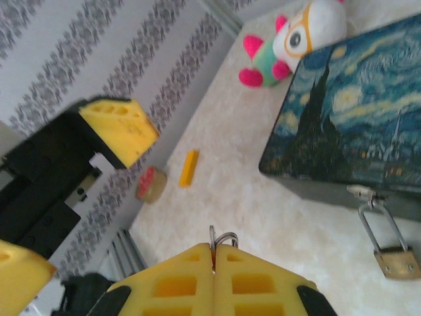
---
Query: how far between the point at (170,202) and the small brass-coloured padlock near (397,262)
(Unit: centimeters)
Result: My estimate is 46.9 cm.
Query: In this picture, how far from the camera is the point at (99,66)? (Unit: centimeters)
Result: Depth: 67.2 cm.
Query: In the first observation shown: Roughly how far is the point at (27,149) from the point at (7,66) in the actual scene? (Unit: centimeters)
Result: Around 56.3 cm.
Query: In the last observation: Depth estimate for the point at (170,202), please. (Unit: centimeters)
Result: It's 61.3 cm away.
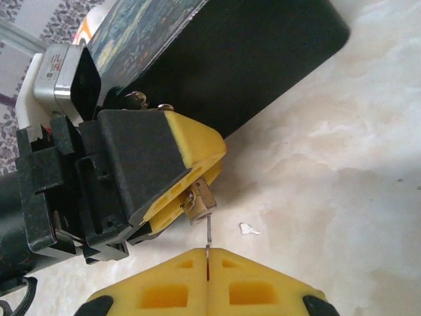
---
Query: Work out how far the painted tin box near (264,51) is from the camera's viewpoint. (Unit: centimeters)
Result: It's about 17.2 cm away.
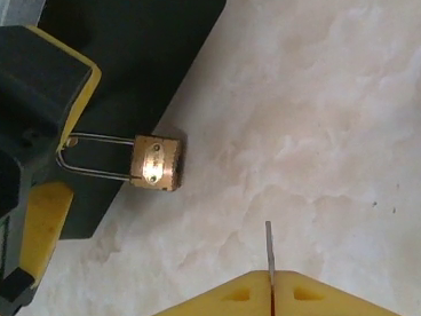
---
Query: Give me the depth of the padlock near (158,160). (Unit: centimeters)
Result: It's roughly 25.6 cm from the lens.
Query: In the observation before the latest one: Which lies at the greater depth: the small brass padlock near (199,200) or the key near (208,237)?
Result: The key, I'd say.
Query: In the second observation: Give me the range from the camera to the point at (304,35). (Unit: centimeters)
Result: Looks like 17.0 cm.
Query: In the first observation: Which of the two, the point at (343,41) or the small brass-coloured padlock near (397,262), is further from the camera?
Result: I'd go with the point at (343,41).
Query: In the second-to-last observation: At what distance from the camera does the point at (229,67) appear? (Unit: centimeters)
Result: I'd estimate 17.5 cm.
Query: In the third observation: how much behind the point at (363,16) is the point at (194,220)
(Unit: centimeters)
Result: The point at (194,220) sits 8.9 cm further back.
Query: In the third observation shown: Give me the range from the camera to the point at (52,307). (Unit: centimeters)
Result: Maybe 44.4 cm.
